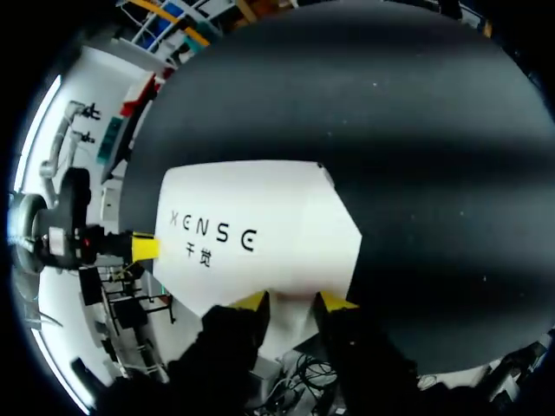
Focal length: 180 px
Measure how far the spot at pixel (428, 149) and the spot at pixel (264, 275) are from each other. [mm] Digits only.
172

Measure how far the spot at pixel (418, 189) and the spot at pixel (143, 179) are from each other. [mm] Digits only.
507

Measure how far the spot at pixel (139, 172) and the spot at pixel (322, 121) are from each other. [mm] Digits only.
483

Give me the range from the camera to the spot at pixel (139, 172). [mm] Digits only.
351

